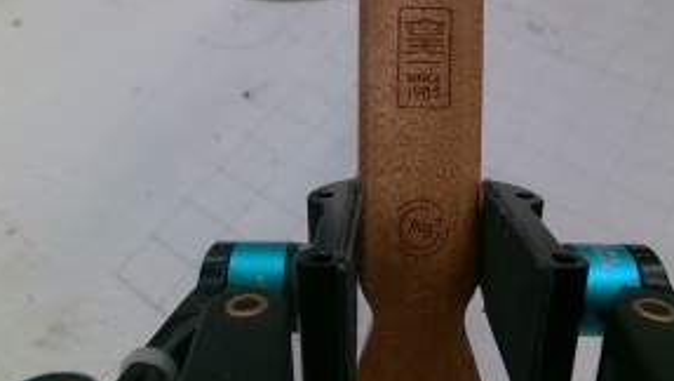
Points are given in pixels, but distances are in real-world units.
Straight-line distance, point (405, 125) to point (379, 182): 0.4 in.
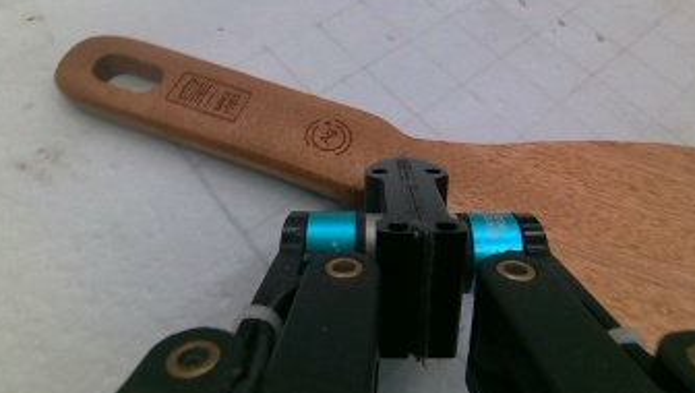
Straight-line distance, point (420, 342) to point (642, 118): 4.3 in.
